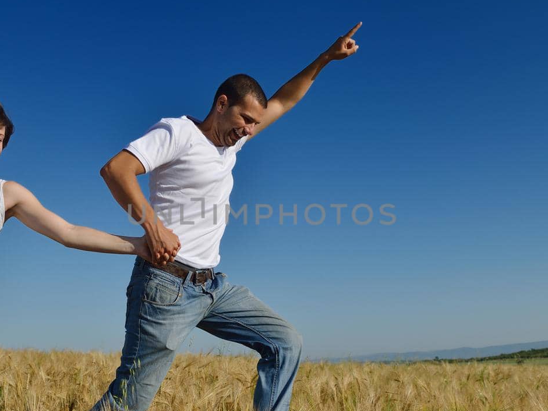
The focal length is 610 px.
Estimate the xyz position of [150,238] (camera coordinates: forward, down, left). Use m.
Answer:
(2.80, 0.16, 0.57)

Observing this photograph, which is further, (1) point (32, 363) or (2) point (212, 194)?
(1) point (32, 363)

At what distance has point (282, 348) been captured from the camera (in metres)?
3.27

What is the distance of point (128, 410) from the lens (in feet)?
9.67

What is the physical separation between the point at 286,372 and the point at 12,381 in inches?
84.0

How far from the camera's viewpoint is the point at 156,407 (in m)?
3.63

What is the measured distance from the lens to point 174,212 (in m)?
3.10

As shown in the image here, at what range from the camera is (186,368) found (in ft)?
19.7

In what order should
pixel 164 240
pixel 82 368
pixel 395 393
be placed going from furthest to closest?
pixel 82 368 > pixel 395 393 > pixel 164 240

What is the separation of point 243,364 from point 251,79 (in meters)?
5.14

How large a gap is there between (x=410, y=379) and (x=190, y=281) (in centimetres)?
326

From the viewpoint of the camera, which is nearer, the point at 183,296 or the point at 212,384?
the point at 183,296

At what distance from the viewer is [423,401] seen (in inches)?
168

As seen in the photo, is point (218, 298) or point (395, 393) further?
point (395, 393)

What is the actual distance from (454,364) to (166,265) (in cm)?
777

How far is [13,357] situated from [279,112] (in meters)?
5.50

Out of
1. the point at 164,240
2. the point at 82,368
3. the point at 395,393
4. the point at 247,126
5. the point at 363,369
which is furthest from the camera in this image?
the point at 363,369

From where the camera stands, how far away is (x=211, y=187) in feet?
10.4

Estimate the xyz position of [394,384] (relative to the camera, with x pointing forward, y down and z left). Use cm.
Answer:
(536, 158, -106)

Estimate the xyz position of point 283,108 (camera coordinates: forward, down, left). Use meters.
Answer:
(4.06, -0.65, -0.06)

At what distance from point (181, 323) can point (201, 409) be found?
814 mm

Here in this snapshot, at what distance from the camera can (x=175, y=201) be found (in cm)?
311

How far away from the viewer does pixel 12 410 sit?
133 inches
